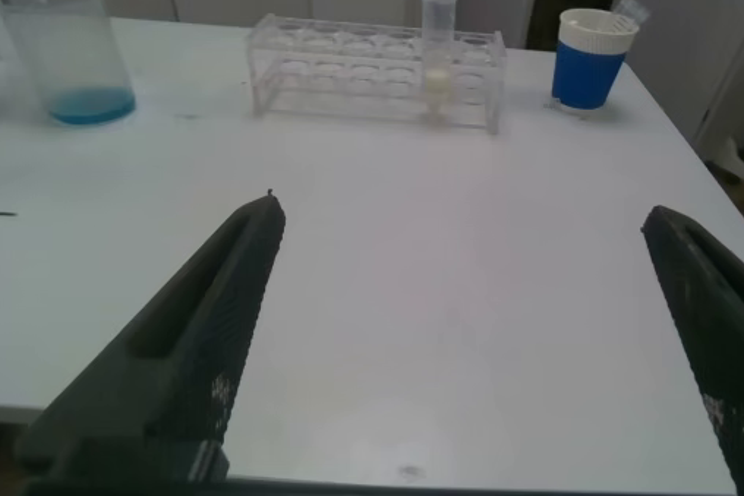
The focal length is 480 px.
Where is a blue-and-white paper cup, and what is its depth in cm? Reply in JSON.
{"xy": [598, 32], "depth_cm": 45.0}
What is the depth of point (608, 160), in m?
0.443
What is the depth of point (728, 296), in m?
0.083
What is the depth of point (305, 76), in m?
0.499
